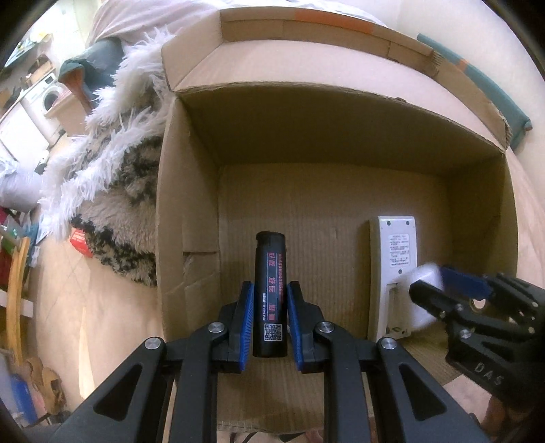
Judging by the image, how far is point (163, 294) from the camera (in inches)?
3.03

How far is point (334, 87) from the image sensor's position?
84mm

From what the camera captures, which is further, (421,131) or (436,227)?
(436,227)

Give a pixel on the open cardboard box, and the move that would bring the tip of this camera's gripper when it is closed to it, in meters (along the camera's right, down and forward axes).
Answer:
(190, 211), offset (-0.045, -0.046, -0.017)

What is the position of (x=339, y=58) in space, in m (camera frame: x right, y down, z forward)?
(0.055, -0.138, 0.118)

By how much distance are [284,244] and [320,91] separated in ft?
0.295

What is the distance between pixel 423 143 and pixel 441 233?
0.120 m

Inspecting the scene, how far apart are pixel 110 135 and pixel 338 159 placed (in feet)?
0.769

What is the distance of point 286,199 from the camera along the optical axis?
0.600 feet

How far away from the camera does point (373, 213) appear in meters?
0.184

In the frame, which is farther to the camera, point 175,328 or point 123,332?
point 123,332

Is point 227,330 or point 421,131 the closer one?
point 227,330

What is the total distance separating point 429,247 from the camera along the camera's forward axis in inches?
7.16

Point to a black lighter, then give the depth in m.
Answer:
(270,289), 0.110 m

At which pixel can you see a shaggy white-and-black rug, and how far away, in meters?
(112, 177), 0.136 meters

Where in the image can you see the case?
[427,313]

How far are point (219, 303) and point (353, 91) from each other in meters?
0.180

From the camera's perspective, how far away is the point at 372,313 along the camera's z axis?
0.549ft

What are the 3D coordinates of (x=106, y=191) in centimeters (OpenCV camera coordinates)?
(-14.4, -3.6, 14.1)

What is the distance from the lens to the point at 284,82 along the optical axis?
0.275 feet

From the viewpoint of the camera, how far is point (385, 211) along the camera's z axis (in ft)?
0.603
